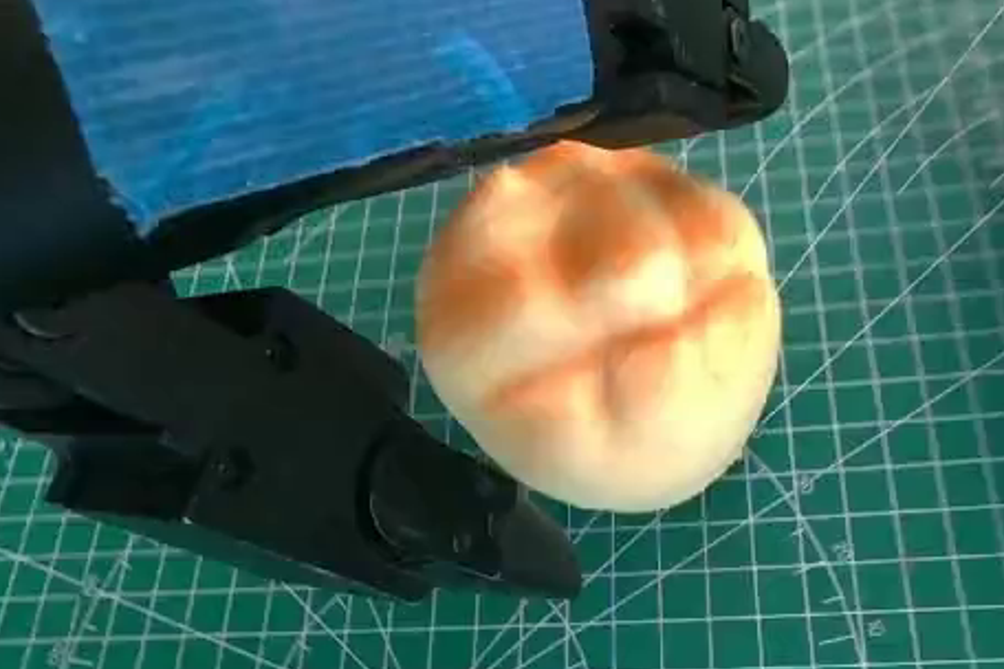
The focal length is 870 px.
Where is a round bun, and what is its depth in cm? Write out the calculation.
Position in the image: (597, 324)
Opposite edges: (431, 240), (764, 406)
Size in the image = √((764 − 431)² + (406 − 240)²) = 372 px
Physical size ≈ 6.5 cm
Distance from the camera = focal length × physical size / size in the image = 870 × 6.5 / 372 = 15.2 cm
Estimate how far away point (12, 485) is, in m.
0.220
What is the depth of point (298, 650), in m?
0.187
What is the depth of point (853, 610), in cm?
17.1
